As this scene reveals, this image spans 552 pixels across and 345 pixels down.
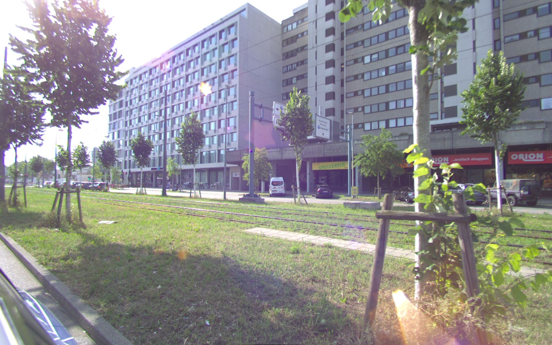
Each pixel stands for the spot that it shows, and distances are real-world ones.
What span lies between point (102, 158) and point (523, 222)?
40.2 metres

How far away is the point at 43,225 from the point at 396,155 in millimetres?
26427

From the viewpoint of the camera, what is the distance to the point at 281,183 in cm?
3512

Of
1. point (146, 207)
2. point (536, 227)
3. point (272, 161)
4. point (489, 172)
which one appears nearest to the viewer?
point (536, 227)

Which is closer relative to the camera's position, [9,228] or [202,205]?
[9,228]

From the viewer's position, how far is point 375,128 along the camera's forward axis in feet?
163

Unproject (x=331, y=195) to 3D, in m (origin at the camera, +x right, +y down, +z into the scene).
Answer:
(6.50, 2.56, 31.05)

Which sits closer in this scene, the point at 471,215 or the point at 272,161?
the point at 471,215

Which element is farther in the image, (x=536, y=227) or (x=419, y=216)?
(x=419, y=216)

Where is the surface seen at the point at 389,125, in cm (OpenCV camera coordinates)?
(1861, -705, 4541)

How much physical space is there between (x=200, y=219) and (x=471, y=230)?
863 centimetres

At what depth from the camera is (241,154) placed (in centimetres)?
4591

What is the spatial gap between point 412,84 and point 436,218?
1000cm

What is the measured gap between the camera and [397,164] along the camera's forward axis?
93.5ft

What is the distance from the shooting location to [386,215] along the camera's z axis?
11.7 metres

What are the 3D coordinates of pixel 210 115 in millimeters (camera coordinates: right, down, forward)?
(-12116, -10696, 56641)

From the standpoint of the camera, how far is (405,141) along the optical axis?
31.2 metres

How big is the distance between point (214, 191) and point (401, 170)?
3421 centimetres

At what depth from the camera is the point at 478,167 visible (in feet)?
107

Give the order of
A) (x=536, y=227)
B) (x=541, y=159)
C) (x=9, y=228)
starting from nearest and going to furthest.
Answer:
(x=9, y=228) → (x=536, y=227) → (x=541, y=159)

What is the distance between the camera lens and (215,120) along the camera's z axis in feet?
182

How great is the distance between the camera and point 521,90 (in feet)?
37.9

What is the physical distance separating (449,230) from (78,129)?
11.8 m
